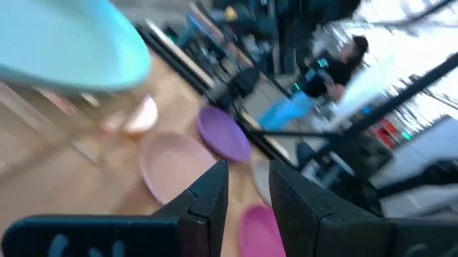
- How far from the tips of my gripper is the dusky pink plate at pixel (175, 159)? Roughly is fine.
- 406 millimeters
